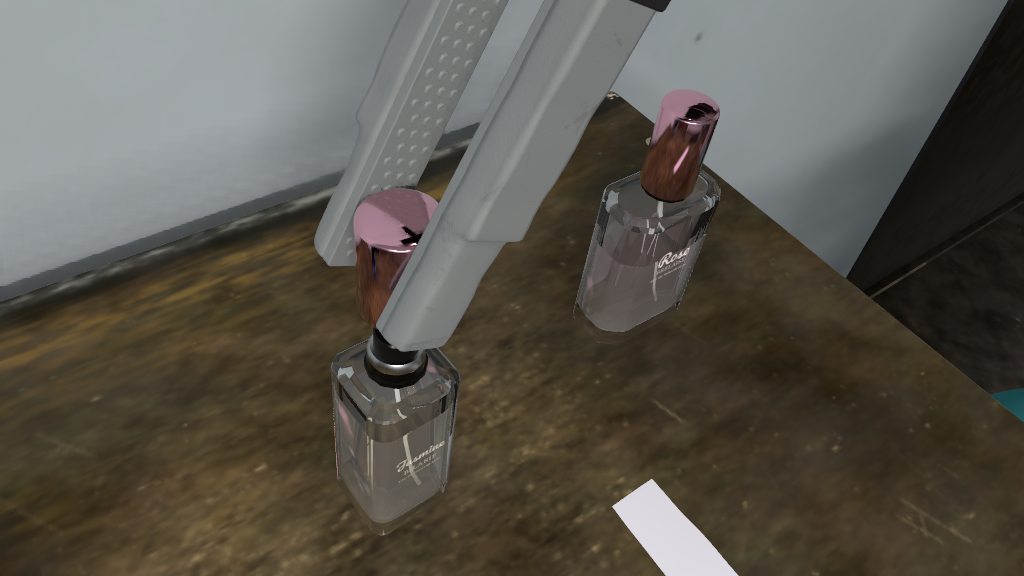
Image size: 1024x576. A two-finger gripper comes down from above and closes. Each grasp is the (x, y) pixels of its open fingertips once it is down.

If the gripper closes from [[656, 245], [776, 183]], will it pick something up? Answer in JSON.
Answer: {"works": false, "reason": "slips"}

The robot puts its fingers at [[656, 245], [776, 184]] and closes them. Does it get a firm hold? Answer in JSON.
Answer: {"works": false, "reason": "slips"}

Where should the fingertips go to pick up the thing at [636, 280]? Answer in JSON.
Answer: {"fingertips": [[617, 128], [729, 216]]}

